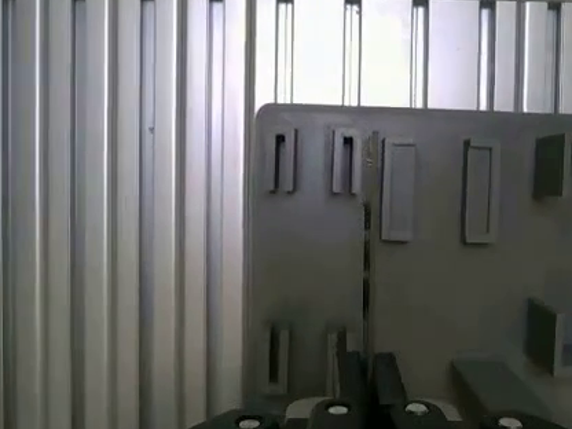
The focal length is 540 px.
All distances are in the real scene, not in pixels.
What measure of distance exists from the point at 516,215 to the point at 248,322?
0.549ft

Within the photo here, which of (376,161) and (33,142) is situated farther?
(33,142)

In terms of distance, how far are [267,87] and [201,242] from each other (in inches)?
3.87

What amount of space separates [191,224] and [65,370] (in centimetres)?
11.4

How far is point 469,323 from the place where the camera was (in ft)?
1.01

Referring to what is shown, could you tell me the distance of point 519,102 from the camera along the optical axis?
0.31 meters

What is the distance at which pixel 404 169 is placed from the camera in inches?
11.73

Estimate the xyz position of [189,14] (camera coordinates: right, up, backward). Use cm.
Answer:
(-5.6, 11.7, -31.6)

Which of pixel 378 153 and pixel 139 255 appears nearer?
pixel 378 153

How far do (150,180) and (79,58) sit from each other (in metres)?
0.08

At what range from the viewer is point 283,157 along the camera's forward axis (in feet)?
0.96

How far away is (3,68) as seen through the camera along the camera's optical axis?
1.054 feet

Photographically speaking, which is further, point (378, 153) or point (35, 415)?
point (35, 415)

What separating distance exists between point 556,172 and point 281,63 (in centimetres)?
16.4

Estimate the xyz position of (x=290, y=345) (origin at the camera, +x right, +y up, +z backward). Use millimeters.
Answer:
(3, -75, -314)

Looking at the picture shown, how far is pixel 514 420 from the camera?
0.10 m

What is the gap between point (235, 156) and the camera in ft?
1.04

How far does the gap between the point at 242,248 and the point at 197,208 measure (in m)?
0.04

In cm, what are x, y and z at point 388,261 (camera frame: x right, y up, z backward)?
(5.9, -2.7, -30.8)

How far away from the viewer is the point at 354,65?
0.31 metres

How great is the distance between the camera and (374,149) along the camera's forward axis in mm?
300
